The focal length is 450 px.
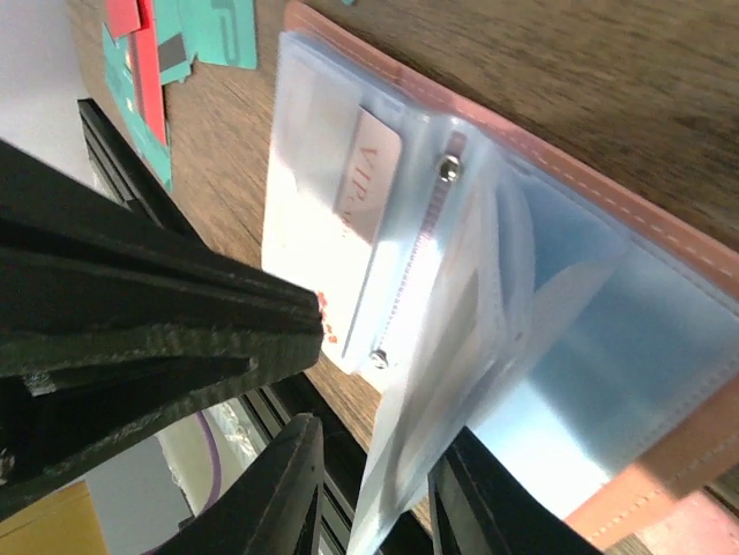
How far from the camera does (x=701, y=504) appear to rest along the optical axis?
0.08 metres

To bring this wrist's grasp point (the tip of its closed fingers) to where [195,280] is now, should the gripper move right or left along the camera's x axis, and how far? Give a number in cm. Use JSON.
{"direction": "left", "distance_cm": 3.4}

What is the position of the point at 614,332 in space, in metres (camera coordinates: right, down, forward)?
(0.046, 0.010, 0.083)

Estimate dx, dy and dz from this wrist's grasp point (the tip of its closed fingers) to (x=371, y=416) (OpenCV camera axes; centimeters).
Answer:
(0.0, 2.1, 8.3)

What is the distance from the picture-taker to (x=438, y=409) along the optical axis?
0.289 ft

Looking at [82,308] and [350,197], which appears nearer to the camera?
[82,308]

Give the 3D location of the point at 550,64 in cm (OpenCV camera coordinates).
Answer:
(3.5, -4.1, 8.6)

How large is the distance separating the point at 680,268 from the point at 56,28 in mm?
598

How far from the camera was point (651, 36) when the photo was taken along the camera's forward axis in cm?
7.2

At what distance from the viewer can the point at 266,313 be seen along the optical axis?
0.291 ft

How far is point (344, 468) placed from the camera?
0.22 metres

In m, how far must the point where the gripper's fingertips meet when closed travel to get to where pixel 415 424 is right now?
0.009

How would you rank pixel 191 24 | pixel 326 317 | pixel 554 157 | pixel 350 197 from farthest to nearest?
pixel 191 24 → pixel 326 317 → pixel 350 197 → pixel 554 157

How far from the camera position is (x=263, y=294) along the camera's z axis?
0.09 metres

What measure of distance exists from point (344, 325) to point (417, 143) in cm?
6.7

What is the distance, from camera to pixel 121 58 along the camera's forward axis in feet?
1.03

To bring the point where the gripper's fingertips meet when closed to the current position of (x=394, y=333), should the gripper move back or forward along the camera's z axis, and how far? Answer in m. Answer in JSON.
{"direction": "forward", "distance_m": 0.046}

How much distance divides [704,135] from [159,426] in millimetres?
114

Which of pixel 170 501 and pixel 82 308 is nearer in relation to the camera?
pixel 82 308

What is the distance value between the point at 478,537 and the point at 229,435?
12.52 inches

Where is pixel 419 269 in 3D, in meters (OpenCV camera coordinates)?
(0.014, -0.002, 0.122)

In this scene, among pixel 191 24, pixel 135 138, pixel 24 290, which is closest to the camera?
pixel 24 290

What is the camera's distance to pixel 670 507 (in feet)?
0.29

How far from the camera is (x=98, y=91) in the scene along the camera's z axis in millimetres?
403

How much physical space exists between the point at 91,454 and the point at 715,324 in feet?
0.38

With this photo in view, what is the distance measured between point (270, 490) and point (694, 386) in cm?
7.1

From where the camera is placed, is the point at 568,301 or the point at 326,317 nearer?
the point at 568,301
